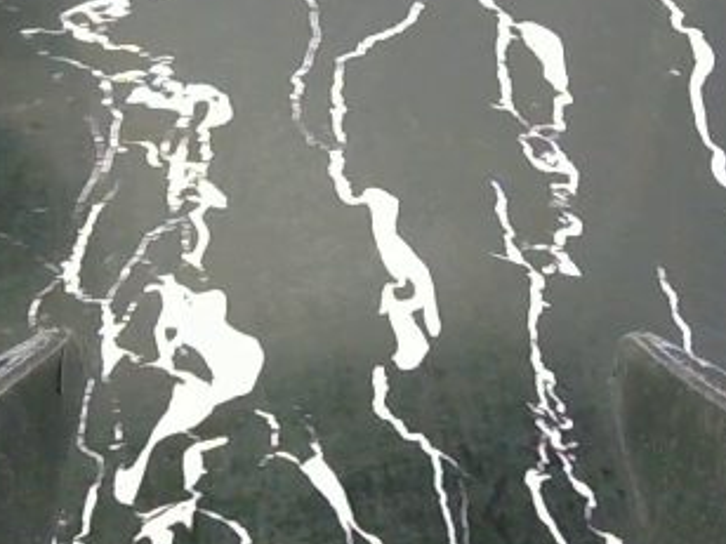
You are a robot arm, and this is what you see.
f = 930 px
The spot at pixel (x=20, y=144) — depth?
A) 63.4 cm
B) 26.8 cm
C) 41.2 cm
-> B) 26.8 cm
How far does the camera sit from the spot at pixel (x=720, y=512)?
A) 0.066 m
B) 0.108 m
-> B) 0.108 m
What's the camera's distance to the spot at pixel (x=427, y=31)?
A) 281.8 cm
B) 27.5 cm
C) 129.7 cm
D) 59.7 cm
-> B) 27.5 cm
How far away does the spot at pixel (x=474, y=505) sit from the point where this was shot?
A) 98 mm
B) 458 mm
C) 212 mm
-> C) 212 mm
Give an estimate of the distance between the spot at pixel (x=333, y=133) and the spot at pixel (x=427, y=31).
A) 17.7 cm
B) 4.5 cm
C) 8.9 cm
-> B) 4.5 cm
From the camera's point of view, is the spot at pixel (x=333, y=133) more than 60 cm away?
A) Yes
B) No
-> B) No
